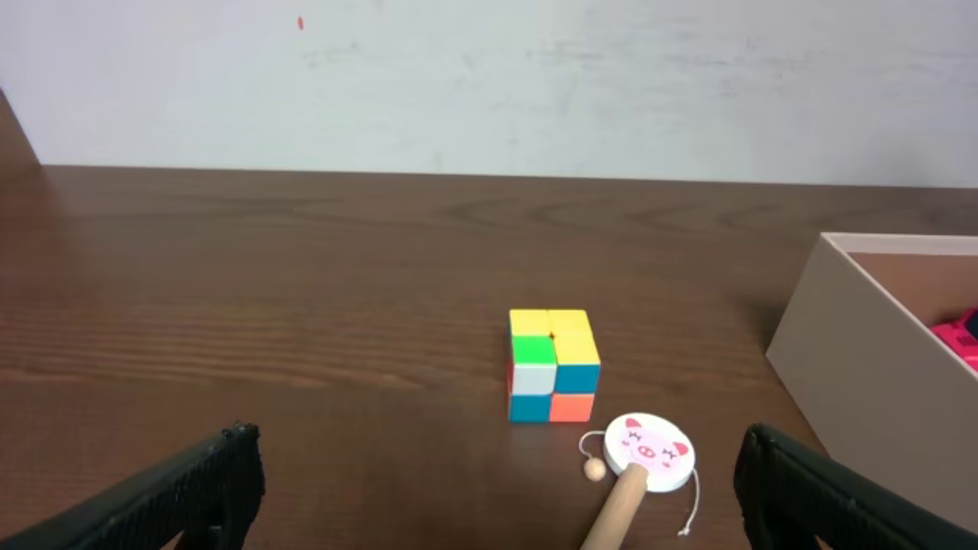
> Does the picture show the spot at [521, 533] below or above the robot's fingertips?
In the picture, the spot at [521, 533] is below the robot's fingertips.
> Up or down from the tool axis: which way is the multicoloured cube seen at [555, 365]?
Go down.
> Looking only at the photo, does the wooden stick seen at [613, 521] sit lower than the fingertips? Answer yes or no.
Yes.
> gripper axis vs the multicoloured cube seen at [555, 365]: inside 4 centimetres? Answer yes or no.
no
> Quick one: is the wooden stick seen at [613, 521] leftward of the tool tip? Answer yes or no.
no
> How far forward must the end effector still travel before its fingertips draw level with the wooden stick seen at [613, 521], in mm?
Approx. 94 millimetres.
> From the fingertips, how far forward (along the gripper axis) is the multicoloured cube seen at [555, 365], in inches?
6.2 inches more.
